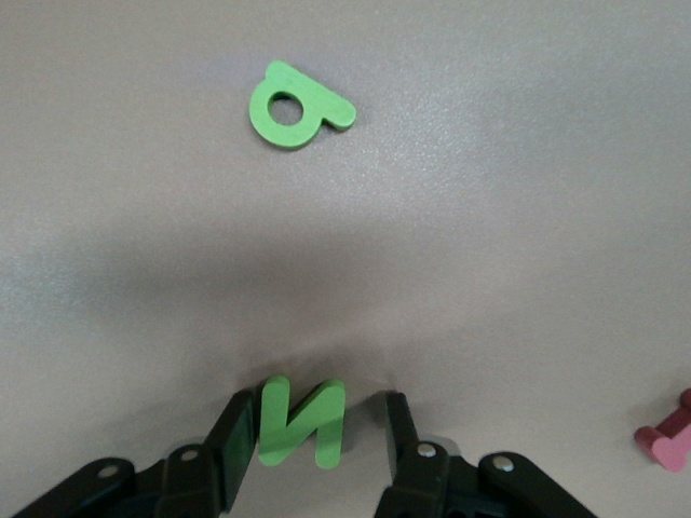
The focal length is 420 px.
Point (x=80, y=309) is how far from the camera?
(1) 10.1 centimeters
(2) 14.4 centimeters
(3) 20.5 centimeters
2
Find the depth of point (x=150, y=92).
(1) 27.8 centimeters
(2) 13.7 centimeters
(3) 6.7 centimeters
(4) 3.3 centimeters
2
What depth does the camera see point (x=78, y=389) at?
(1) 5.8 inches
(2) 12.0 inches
1
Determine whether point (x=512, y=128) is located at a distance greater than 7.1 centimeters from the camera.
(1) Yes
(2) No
1
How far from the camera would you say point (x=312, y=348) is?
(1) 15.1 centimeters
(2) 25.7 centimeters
1
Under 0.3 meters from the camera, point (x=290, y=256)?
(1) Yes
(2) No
1
